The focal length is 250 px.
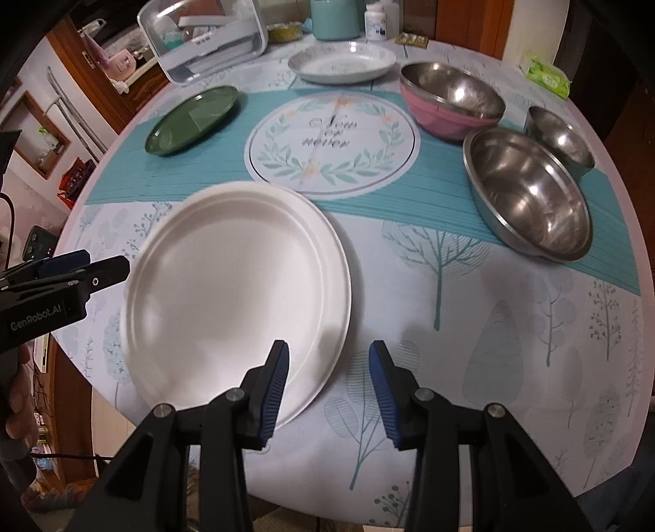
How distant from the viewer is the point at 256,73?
34.3 cm

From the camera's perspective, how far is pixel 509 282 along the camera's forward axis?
17.6cm

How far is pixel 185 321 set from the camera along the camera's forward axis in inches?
7.75

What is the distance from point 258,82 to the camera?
32.6cm

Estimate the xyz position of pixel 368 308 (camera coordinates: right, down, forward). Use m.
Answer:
(0.029, 0.020, 0.185)

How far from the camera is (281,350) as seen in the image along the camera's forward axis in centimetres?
10.3

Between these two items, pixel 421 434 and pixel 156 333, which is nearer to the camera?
pixel 421 434

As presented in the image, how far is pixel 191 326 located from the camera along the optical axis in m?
0.20

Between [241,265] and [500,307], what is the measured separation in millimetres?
223

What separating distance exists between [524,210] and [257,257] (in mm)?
269

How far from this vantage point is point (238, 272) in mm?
206

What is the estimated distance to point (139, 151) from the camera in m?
0.32

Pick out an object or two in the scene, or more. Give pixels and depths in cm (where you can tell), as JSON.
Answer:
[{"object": "small steel bowl", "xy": [559, 136]}, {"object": "oval patterned dish", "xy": [342, 61]}, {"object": "green packet", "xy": [547, 75]}, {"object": "large steel bowl", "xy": [528, 192], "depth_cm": 19.1}, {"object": "tree-print cloth", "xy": [470, 327], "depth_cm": 17.0}, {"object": "green plate", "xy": [192, 121], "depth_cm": 30.5}]

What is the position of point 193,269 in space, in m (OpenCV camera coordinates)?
(-0.129, -0.011, 0.213)

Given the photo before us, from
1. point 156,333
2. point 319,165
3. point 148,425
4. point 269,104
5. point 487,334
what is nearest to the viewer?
point 148,425

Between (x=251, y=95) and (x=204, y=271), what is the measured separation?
309 millimetres

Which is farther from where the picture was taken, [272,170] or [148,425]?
[272,170]
